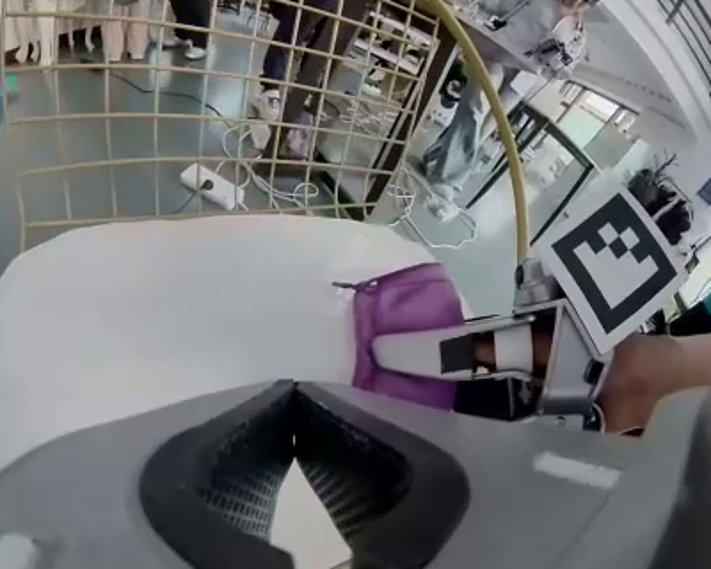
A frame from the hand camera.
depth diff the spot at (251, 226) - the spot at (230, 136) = -72.3 cm
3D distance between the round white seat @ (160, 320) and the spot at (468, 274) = 132.5 cm
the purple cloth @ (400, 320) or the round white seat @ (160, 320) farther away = the purple cloth
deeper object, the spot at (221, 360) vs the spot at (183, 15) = the spot at (183, 15)
